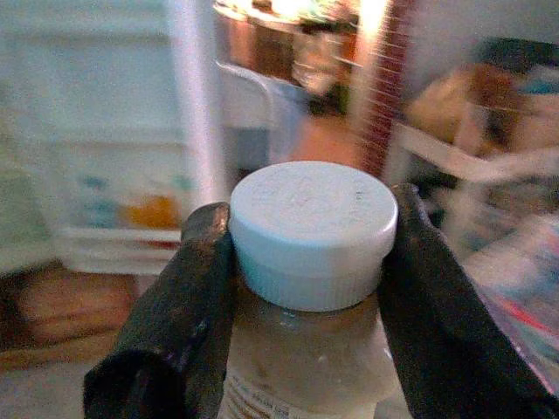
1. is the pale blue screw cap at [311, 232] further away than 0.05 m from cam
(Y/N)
Y
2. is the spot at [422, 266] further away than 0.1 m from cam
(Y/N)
N
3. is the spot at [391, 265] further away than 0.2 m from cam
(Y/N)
N
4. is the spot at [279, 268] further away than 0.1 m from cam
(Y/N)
N
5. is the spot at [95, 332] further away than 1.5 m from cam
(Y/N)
N
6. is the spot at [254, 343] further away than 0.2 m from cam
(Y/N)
N
